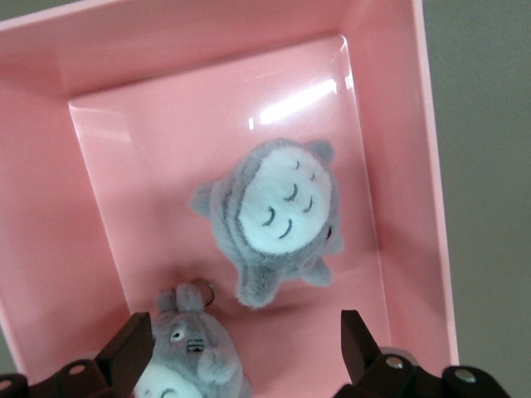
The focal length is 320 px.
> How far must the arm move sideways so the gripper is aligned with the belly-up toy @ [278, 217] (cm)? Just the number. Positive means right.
+1.7
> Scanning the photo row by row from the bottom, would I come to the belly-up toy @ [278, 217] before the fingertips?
no
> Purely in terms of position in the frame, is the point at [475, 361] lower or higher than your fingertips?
lower
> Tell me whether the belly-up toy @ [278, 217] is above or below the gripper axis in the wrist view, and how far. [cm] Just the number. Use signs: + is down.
-4.8
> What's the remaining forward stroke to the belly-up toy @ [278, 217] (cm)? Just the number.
2.1
